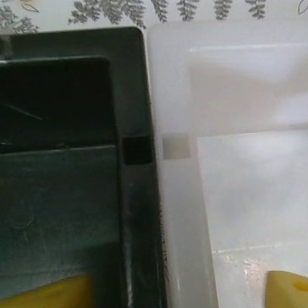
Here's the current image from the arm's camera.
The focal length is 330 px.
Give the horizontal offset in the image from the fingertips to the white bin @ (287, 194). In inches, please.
Right: 2 in
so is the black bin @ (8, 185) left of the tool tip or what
Yes
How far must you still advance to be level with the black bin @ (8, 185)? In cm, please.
6 cm
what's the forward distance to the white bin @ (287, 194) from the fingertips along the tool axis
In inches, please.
3 in
